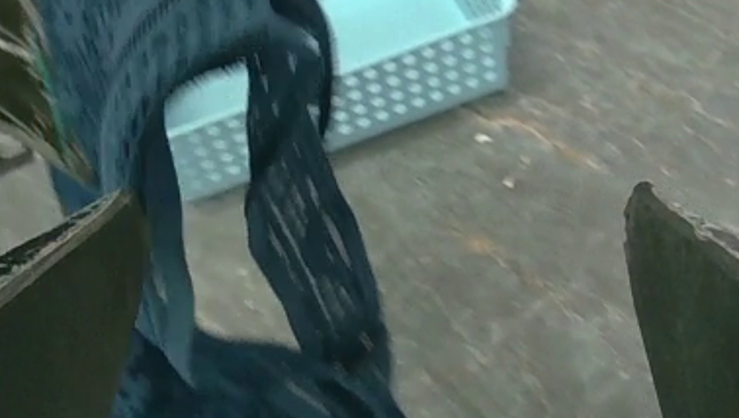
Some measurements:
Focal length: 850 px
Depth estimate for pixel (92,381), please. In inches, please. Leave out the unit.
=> 5.0
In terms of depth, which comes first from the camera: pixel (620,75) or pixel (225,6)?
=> pixel (225,6)
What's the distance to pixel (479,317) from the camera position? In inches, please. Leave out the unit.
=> 21.5
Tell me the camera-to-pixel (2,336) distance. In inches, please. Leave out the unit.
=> 3.9
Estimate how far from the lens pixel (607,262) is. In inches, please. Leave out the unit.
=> 21.7
